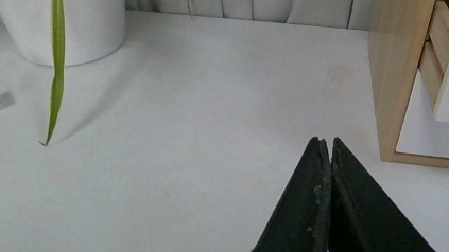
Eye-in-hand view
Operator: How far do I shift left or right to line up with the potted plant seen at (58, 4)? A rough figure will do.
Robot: 24cm to the left
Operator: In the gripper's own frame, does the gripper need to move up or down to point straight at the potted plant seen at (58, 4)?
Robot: down
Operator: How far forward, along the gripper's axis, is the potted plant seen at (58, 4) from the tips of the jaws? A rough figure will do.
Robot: about 34cm
